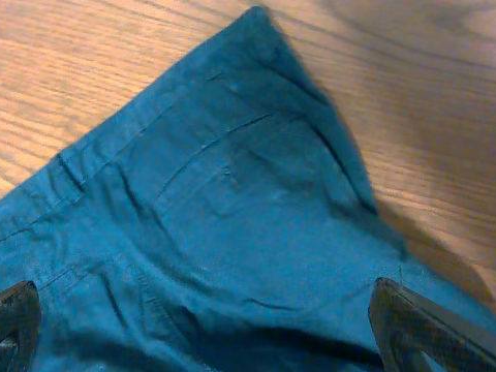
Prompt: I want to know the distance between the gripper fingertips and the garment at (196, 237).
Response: 16.7 cm.

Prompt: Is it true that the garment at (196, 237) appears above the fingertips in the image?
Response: Yes.

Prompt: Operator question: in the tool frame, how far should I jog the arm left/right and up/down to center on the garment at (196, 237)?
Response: Left 0.5 cm; down 7.5 cm.

